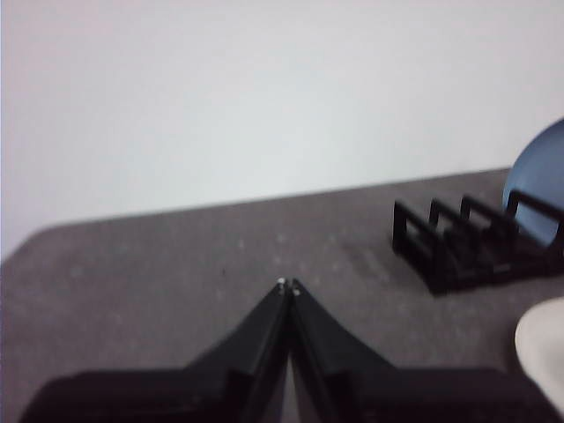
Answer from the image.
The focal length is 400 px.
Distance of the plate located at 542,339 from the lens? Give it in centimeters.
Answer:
~37.2 centimeters
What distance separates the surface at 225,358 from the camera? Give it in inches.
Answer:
~3.3 inches
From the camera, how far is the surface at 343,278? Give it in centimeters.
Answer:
~51.4 centimeters
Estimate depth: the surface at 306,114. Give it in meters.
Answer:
~0.767 meters
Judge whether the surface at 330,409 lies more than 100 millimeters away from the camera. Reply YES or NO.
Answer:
NO
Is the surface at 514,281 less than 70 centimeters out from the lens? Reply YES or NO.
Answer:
YES
